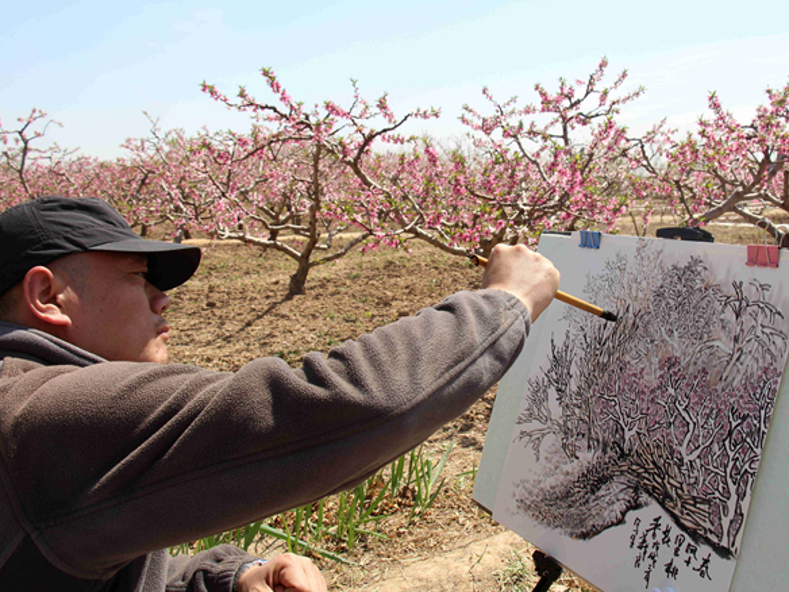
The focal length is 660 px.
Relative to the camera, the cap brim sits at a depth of 73.0cm.
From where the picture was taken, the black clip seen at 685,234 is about 95.6cm away.
